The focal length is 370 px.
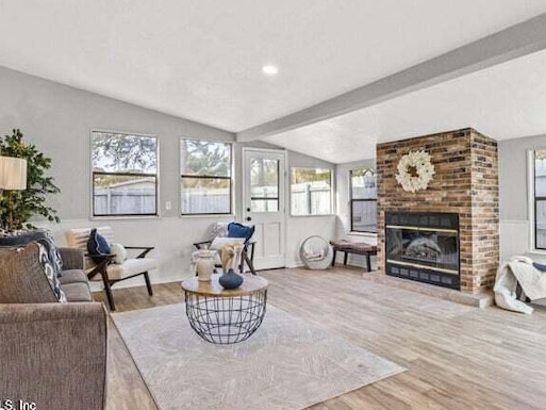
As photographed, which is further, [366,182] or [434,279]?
[366,182]

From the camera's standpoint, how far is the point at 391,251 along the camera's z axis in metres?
5.14

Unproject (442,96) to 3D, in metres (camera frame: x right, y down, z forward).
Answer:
(1.59, -1.03, 3.49)

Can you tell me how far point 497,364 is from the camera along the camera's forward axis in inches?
101

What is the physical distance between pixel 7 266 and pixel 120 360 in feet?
4.98

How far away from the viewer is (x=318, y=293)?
453 cm

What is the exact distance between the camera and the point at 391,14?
7.70 ft

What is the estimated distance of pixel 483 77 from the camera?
3.06 m

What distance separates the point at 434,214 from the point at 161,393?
146 inches

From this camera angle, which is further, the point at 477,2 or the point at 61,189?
the point at 61,189

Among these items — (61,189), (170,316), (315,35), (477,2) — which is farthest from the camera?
(61,189)

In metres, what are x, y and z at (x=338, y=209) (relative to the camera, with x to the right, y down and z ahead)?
(1.22, 0.08, 6.85)

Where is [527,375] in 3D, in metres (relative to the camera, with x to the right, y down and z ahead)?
(1.63, 1.09, 2.43)

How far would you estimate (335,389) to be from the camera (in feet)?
7.26

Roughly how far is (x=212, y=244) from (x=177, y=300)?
3.39 feet

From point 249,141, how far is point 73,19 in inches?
121

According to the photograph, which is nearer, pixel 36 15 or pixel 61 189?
pixel 36 15

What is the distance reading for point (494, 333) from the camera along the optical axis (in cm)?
316

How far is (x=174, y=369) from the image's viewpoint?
2.44m

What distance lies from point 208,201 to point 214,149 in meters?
0.81

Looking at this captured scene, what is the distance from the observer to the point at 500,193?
4.50 metres

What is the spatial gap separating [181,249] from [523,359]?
4042 millimetres

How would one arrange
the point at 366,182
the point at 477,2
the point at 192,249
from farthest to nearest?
the point at 366,182 > the point at 192,249 > the point at 477,2
